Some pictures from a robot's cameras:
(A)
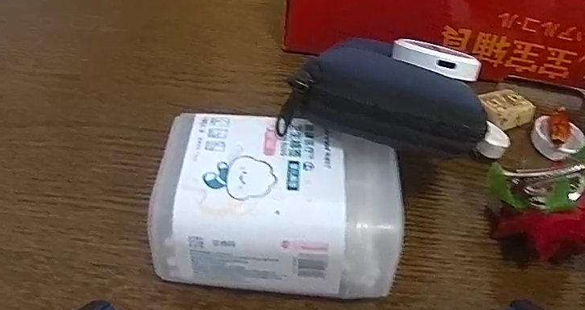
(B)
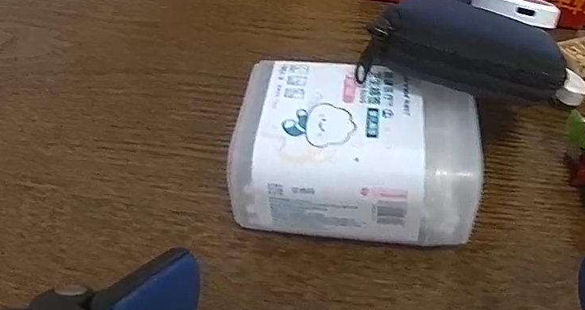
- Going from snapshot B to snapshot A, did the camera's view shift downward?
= no
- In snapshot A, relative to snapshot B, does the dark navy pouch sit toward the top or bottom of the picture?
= bottom
